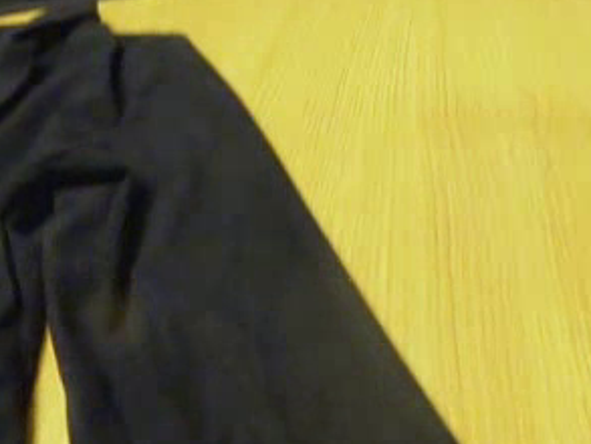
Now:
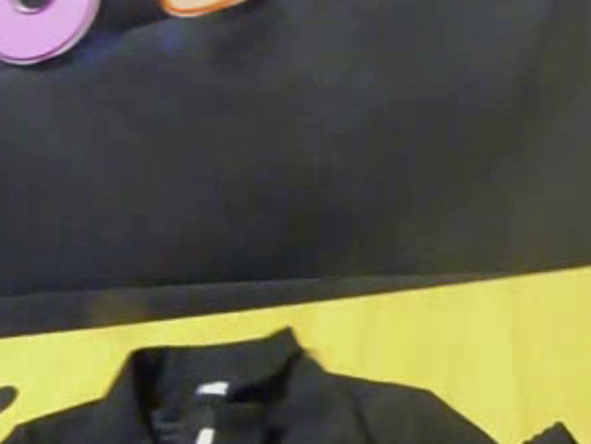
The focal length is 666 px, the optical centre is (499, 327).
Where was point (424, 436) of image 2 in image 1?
[159, 68]
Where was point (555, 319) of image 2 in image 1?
[324, 10]
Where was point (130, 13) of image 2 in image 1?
out of view
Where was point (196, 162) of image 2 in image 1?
out of view
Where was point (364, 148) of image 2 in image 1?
out of view
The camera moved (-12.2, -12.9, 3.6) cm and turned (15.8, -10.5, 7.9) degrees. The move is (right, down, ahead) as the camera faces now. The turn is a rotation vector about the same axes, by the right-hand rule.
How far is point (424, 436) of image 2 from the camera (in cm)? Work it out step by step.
Same point in image 1: (159, 68)
Lens distortion: too large to triangulate
Depth ≈ 40.2 cm
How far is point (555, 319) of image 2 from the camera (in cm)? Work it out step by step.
Same point in image 1: (324, 10)
Lens distortion: too large to triangulate
Depth ≈ 52.3 cm
